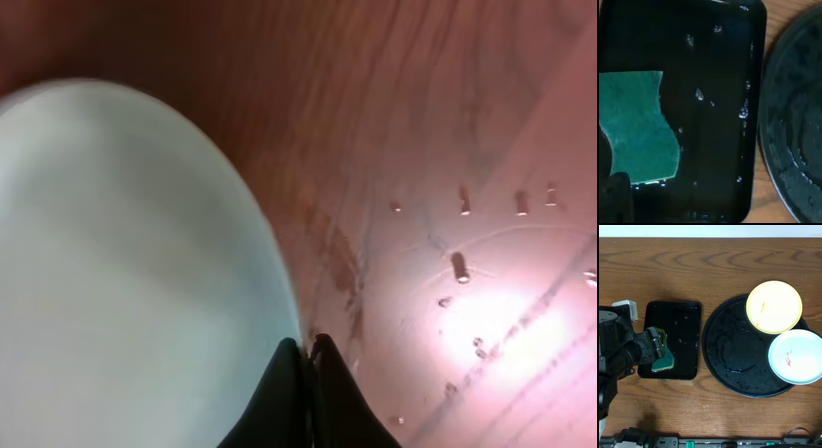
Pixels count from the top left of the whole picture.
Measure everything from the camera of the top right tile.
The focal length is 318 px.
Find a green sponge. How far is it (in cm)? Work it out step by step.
Position in the image: (635, 127)
Endpoints: (623, 72), (648, 182)
Apparent span = √((648 − 623)² + (182 − 72)²) = 113 px
True span ≈ 12.4 cm
Distance = focal length × true span ÷ apparent span = 318 × 12.4 ÷ 113 = 34.9 cm
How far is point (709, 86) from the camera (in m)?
0.39
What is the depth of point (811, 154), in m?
0.41
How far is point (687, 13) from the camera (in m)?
0.40
